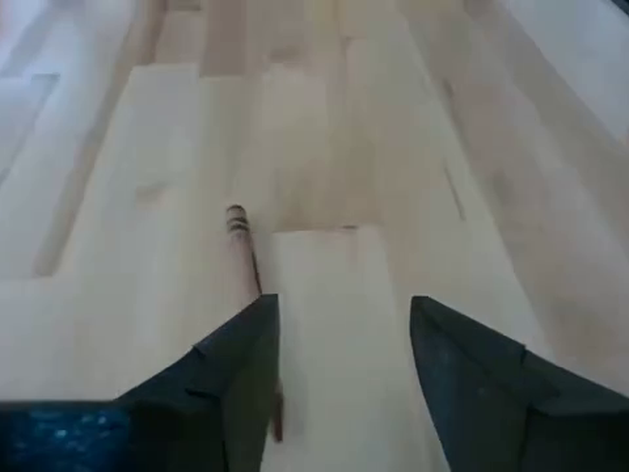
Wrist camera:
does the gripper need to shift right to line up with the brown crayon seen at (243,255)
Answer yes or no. no
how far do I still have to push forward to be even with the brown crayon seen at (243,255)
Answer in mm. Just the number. 59
